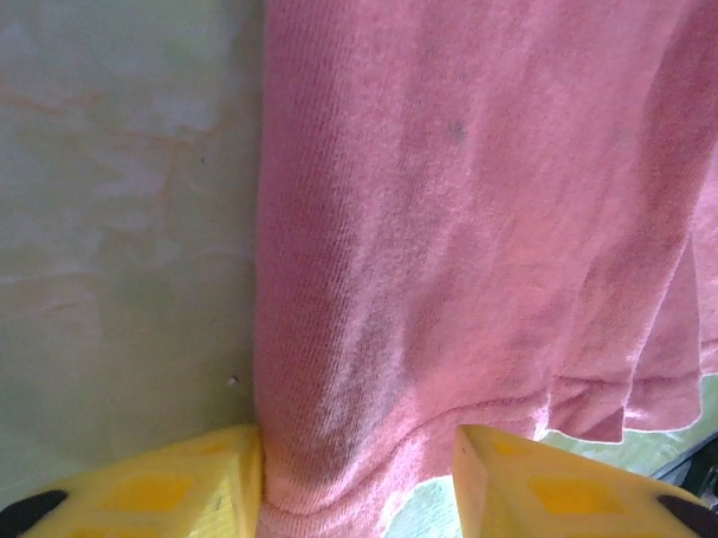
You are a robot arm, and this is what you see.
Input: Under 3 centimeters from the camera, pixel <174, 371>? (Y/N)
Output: N
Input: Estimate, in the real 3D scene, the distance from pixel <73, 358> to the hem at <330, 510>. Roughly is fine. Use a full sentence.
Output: The 3D distance between pixel <73, 358> and the hem at <330, 510> comes to 6 centimeters.
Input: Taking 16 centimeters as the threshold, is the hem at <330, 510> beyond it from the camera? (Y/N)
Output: N
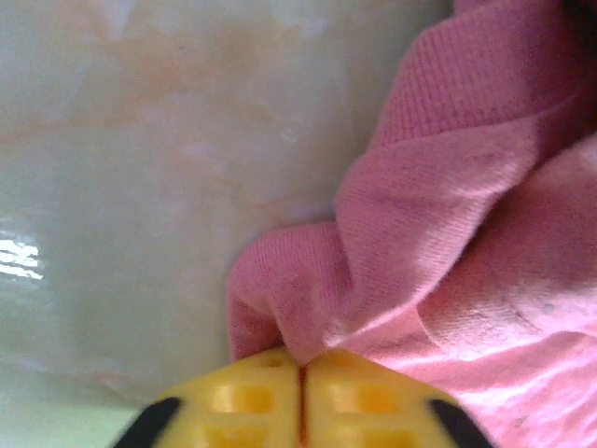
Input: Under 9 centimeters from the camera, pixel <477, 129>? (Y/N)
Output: Y
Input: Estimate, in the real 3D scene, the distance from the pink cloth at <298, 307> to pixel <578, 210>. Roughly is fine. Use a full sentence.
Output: The 3D distance between the pink cloth at <298, 307> and pixel <578, 210> comes to 5 centimeters.
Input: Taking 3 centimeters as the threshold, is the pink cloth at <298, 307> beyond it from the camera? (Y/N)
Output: Y
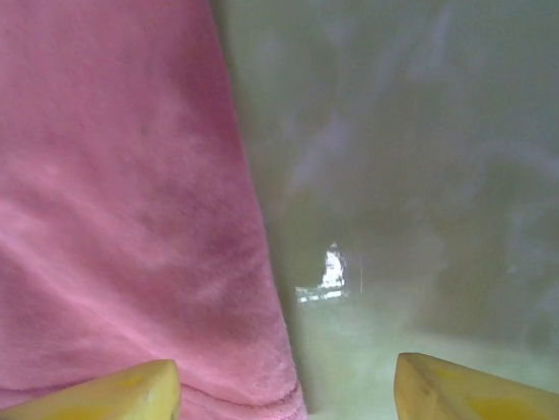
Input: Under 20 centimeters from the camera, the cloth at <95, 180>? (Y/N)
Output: Y
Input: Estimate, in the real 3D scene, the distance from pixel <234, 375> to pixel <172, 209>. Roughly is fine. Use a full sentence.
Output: The 3D distance between pixel <234, 375> and pixel <172, 209> comes to 5 centimeters.
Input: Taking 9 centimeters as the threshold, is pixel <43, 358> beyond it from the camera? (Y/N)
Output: Y
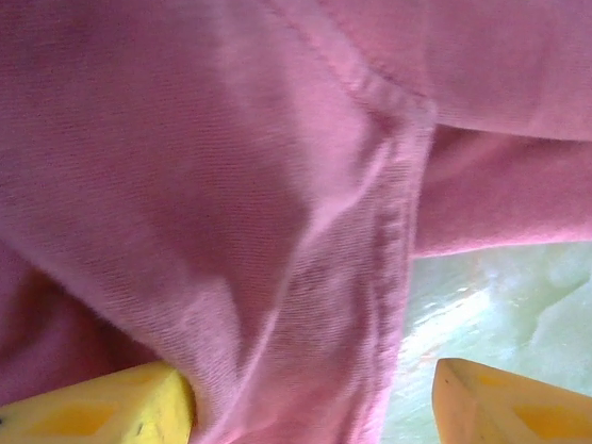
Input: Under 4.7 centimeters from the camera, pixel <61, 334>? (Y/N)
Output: N
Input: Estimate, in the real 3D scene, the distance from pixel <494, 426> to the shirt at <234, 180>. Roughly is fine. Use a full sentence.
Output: The 3D distance between pixel <494, 426> and the shirt at <234, 180> comes to 6 centimeters.
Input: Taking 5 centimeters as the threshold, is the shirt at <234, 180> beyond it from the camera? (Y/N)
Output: Y
